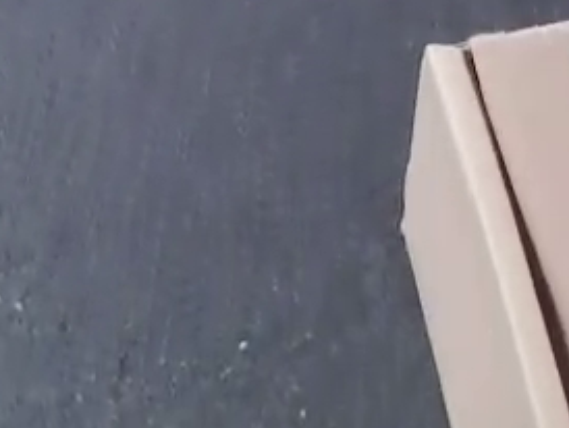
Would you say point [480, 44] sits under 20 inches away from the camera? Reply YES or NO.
YES
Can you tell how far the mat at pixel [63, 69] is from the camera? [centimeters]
The camera is 30.3 centimeters from the mat at pixel [63, 69].
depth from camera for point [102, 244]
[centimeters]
I'd estimate 28.2 centimeters.
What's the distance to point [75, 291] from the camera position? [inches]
Looks like 10.9 inches.
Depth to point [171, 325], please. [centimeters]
The camera is 27.3 centimeters from point [171, 325].
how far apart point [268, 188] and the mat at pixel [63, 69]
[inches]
Somewhere around 2.6 inches.
